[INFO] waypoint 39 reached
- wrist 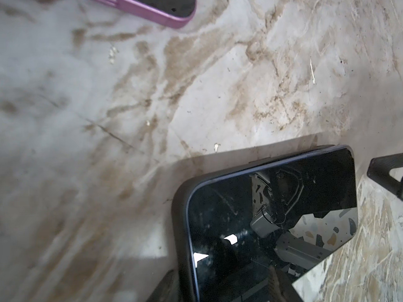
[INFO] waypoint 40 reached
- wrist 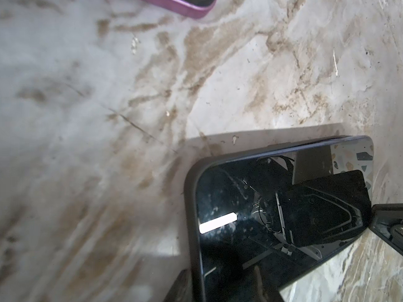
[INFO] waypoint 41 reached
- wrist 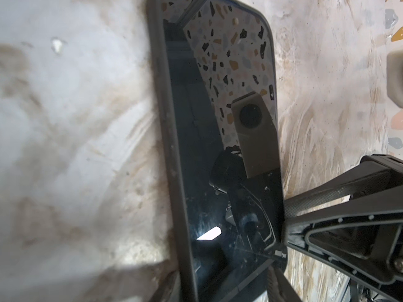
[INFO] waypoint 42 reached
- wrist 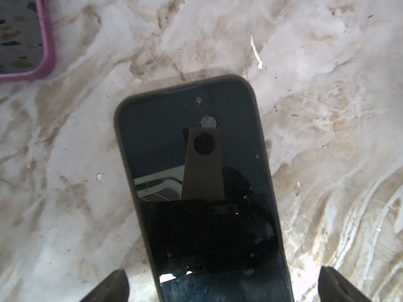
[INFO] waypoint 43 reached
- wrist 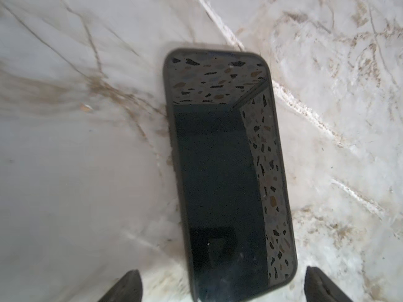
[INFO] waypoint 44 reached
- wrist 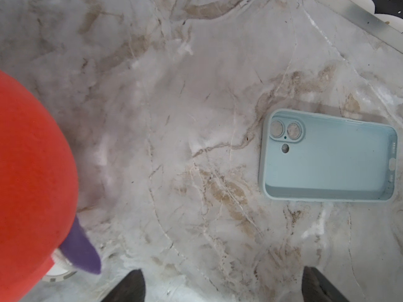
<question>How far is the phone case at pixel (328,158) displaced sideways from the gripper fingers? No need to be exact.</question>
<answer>10 cm to the right</answer>
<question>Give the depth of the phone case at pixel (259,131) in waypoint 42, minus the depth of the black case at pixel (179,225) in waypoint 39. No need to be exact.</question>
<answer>3 cm</answer>
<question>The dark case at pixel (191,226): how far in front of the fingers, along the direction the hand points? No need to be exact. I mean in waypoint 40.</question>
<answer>1 cm</answer>
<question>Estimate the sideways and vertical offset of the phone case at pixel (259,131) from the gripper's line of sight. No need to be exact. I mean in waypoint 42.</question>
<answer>2 cm to the right / 5 cm up</answer>
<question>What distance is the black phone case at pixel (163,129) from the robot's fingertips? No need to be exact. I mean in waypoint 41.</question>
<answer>7 cm</answer>
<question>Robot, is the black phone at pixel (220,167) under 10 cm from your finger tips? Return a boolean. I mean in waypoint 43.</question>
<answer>true</answer>
